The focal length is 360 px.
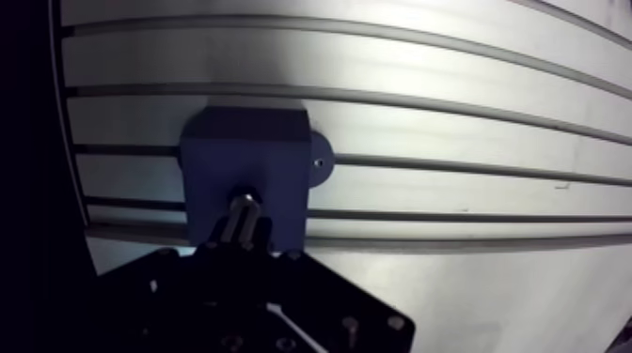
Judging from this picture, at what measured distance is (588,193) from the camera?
12.08 inches

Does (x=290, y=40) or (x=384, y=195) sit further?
(x=384, y=195)

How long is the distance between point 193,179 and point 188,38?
10.5cm

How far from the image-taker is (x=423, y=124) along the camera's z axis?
267 mm

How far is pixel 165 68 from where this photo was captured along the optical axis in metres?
0.24

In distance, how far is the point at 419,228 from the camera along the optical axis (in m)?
0.31

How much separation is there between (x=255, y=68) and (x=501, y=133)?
8.11 inches

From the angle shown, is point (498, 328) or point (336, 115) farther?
point (498, 328)

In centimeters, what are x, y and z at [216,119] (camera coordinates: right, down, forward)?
(-6.2, -4.3, 22.5)

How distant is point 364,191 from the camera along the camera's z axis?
291 mm

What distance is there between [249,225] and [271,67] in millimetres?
131

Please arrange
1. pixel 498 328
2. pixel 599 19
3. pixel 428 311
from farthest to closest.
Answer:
1. pixel 498 328
2. pixel 428 311
3. pixel 599 19

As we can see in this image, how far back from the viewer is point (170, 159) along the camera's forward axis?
0.27 m

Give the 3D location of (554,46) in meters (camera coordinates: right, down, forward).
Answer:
(0.204, -0.118, 0.237)

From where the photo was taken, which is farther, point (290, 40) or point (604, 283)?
point (604, 283)

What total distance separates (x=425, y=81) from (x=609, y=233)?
1.100ft

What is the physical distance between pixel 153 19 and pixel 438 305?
1.209 ft

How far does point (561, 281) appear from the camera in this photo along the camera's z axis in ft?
1.14

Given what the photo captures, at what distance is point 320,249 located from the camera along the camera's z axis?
30.7 cm

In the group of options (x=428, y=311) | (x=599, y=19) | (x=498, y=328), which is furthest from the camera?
(x=498, y=328)

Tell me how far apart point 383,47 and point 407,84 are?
33 millimetres

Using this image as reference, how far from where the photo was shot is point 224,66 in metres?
0.24

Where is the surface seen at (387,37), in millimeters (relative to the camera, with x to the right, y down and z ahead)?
(54, -108, 241)
